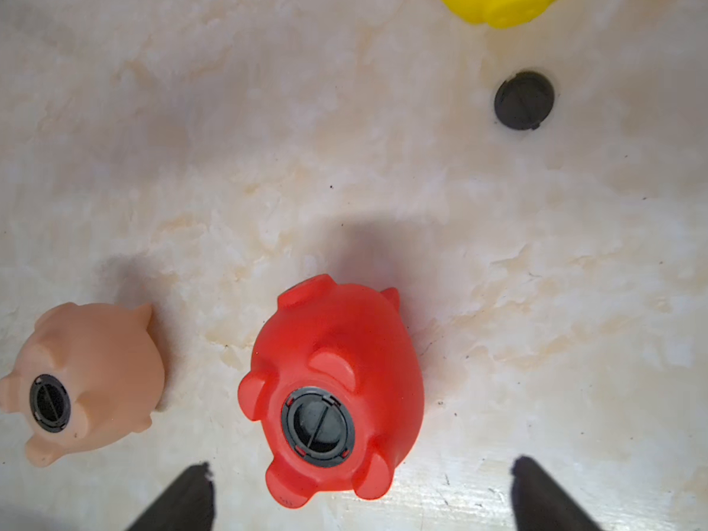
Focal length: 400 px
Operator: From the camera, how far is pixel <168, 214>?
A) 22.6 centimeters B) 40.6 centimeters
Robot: B
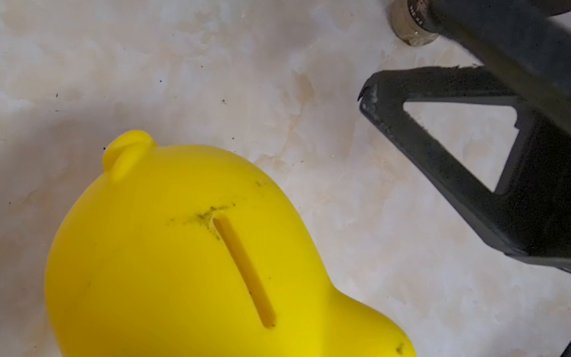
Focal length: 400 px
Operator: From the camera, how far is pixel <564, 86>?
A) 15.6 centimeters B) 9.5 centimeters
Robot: B
